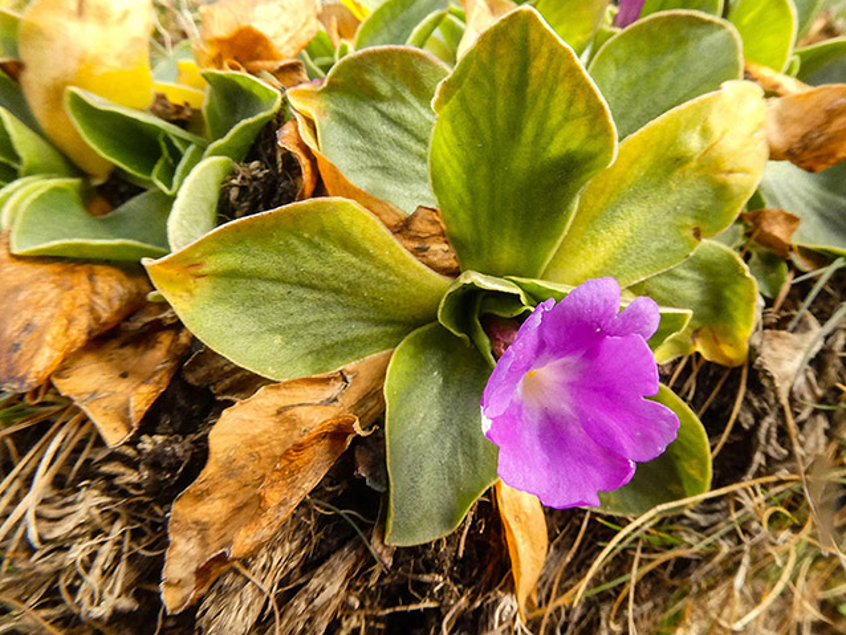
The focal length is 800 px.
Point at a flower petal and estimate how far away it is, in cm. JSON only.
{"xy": [554, 458], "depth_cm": 8.7}
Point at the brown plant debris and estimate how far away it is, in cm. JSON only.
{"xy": [263, 468], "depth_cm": 9.4}
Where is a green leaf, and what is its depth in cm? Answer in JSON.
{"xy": [299, 288], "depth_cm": 9.4}
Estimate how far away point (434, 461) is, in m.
0.10
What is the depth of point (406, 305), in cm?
10.1
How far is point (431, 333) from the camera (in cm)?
10.2
